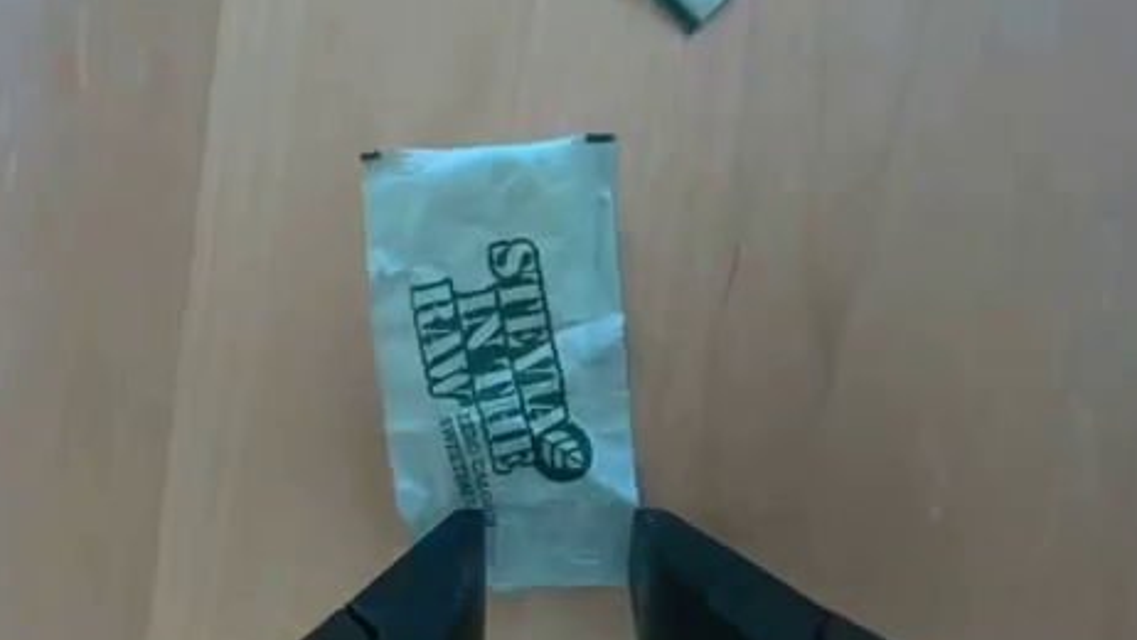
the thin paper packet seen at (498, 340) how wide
I'd say 3.5 centimetres.
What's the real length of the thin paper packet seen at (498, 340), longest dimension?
Around 6.1 centimetres long.
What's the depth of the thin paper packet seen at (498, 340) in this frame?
I'd estimate 11.0 centimetres.
